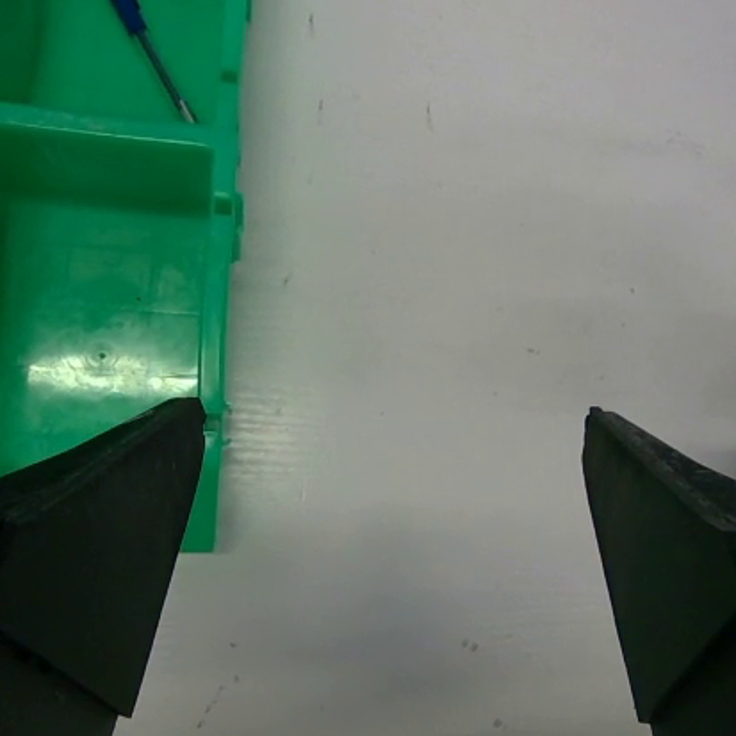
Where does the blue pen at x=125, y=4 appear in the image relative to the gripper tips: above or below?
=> In the image, the blue pen at x=125, y=4 is above the gripper tips.
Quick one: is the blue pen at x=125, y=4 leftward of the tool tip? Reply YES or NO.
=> YES
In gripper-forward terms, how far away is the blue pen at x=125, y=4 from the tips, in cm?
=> I'd say 29.3 cm.
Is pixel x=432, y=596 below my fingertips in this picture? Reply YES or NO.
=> YES.
